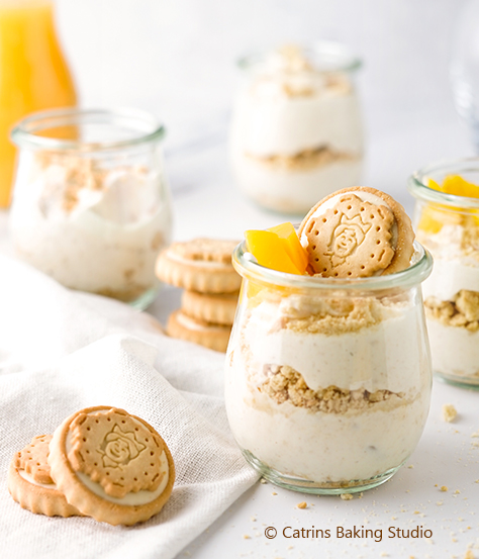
**Which of the spot at pixel x=89, y=355 and the yellow fruit piece @ x=270, y=251 is the camera farther from?**
It would be the spot at pixel x=89, y=355.

**Distance of the biscuit lying flat on cloth @ x=111, y=465 from the lens?**
The camera is 0.405 meters from the biscuit lying flat on cloth @ x=111, y=465.

**Give me the depth of the spot at pixel x=45, y=407.**
About 0.471 meters from the camera.

